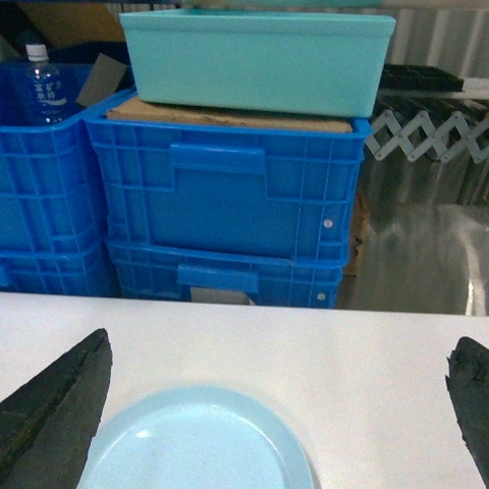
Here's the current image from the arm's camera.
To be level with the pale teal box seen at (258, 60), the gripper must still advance 17.2 in.
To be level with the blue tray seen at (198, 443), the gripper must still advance 5.5 in.
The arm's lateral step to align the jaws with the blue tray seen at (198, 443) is 1.9 in left.
